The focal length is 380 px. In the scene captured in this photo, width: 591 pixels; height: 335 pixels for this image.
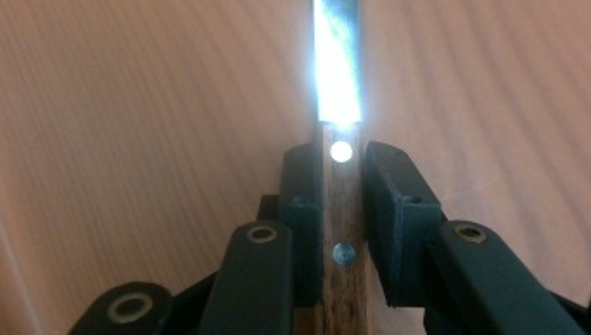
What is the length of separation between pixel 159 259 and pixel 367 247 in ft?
0.209

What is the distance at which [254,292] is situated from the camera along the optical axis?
0.185ft

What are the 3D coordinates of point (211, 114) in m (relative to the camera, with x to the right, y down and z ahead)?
(-0.026, -0.017, 0.119)

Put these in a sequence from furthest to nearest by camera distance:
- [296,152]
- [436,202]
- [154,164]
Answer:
[154,164] > [296,152] > [436,202]

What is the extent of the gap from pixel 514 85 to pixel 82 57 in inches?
5.48

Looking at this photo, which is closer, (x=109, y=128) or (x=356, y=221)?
(x=356, y=221)

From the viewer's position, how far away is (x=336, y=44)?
9.9cm

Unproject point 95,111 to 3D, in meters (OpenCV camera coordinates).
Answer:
(-0.064, -0.018, 0.121)

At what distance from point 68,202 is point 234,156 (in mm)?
54

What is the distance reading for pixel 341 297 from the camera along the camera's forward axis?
0.282 feet

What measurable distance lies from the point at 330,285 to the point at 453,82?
0.241 ft

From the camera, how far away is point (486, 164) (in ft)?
0.367

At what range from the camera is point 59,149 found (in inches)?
4.76

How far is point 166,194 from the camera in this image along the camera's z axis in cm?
11.7

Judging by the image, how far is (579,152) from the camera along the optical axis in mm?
111

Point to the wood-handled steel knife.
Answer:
[337,92]

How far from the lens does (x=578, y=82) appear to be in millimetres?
113

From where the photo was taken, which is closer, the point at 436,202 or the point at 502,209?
the point at 436,202
